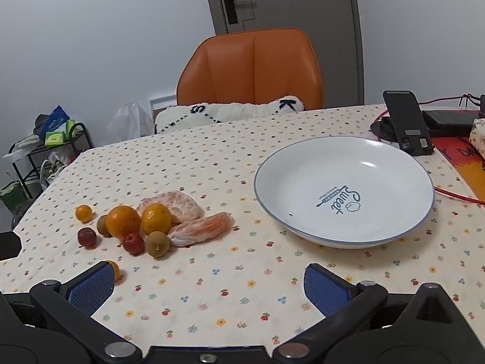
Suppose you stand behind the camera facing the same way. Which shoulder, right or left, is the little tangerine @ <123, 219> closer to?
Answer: left
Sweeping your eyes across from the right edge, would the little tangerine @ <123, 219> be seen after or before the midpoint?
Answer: after
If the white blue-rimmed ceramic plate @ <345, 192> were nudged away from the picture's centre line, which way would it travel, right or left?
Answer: right
